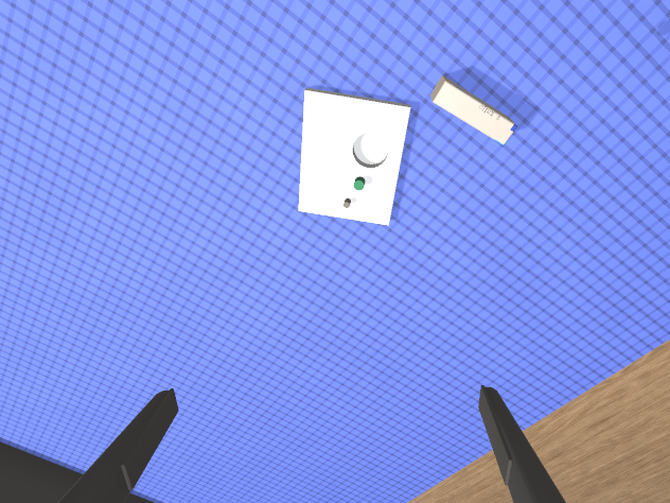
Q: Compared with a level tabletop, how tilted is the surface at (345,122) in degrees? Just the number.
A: 0
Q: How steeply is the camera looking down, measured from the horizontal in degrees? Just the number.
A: 58
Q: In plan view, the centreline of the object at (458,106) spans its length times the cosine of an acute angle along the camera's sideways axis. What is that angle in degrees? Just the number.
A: 26
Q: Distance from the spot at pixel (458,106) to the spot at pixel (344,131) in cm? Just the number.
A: 9.7
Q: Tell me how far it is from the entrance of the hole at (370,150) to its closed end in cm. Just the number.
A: 1.0
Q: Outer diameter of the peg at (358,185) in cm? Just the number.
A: 0.9
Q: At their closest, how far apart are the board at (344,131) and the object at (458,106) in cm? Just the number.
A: 1.8
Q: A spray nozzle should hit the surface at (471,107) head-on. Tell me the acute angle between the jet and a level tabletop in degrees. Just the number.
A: 90
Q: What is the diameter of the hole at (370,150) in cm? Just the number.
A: 3.1
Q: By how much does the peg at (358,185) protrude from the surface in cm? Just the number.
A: 1.0
